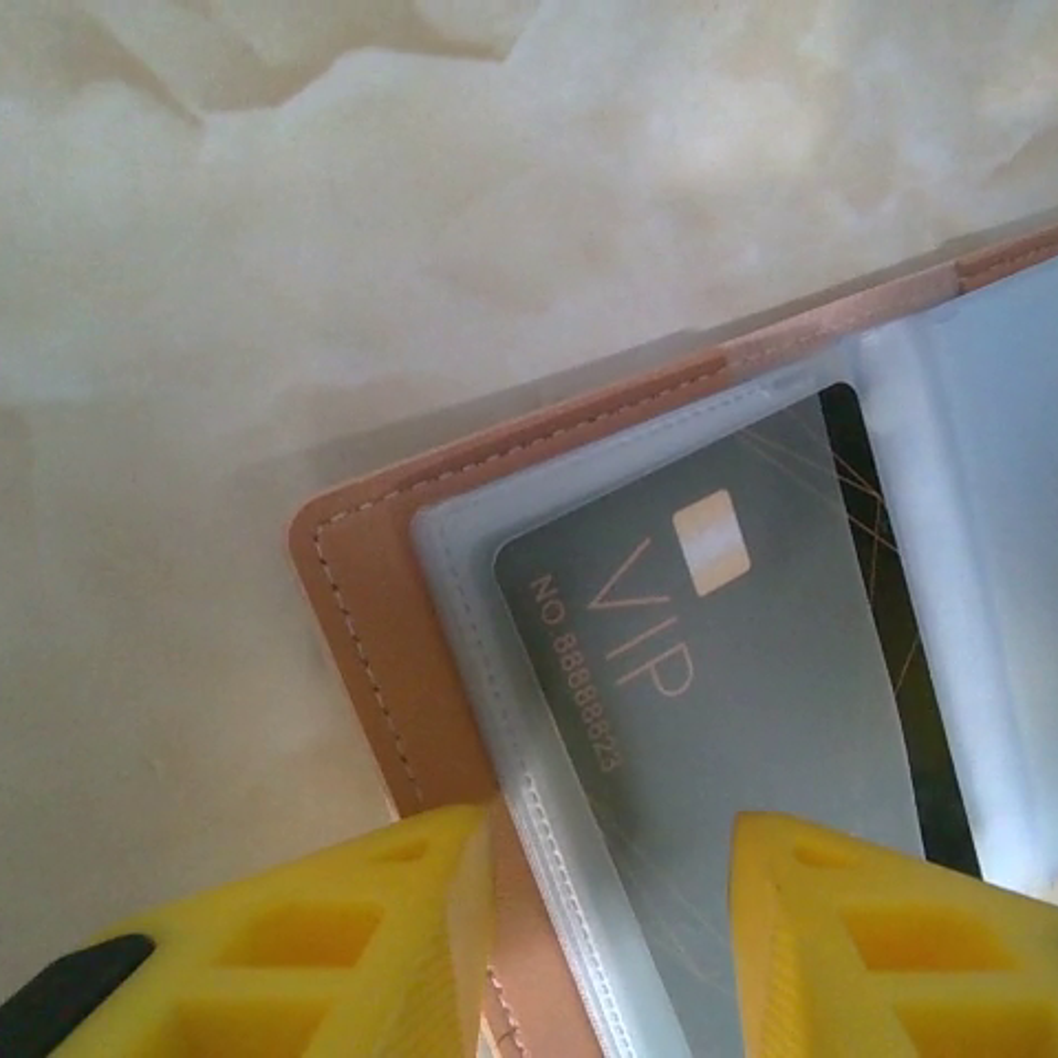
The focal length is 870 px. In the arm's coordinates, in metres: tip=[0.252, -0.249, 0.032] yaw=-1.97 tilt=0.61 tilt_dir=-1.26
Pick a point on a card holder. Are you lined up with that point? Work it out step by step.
Card holder: pixel (366, 642)
Where the gripper would land, going straight down: (579, 826)
Error right in the picture ≈ -0.024 m
Error up in the picture ≈ 0.023 m
Picture right, in the arm's axes = (cos(yaw), sin(yaw)) = (cos(-1.97), sin(-1.97)) = (-0.389, -0.921)
Picture up, in the arm's axes = (-sin(yaw), cos(yaw)) = (0.921, -0.389)
Move = error right × picture right + error up × picture up = -0.024 × (-0.389, -0.921) + 0.023 × (0.921, -0.389) = (0.031, 0.013) m
Goal = tip + move = (0.252, -0.249) + (0.031, 0.013) = (0.283, -0.236) m
Distance to move = √(0.031² + 0.013²) = 0.034 m
Lined up (within 0.02 m)? 0.034 ≥ 0.02, so no
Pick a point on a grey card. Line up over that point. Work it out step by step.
Grey card: pixel (730, 662)
Where the gripper would land, going straight down: (579, 826)
Error right in the picture ≈ 0.020 m
Error up in the picture ≈ 0.018 m
Picture right, in the arm's axes = (cos(yaw), sin(yaw)) = (cos(-1.97), sin(-1.97)) = (-0.389, -0.921)
Picture up, in the arm's axes = (-sin(yaw), cos(yaw)) = (0.921, -0.389)
Move = error right × picture right + error up × picture up = 0.020 × (-0.389, -0.921) + 0.018 × (0.921, -0.389) = (0.009, -0.025) m
Goal = tip + move = (0.252, -0.249) + (0.009, -0.025) = (0.261, -0.274) m
Distance to move = √(0.009² + (-0.025)²) = 0.027 m
Lined up before the move (within 0.02 m)? 0.027 ≥ 0.02, so no
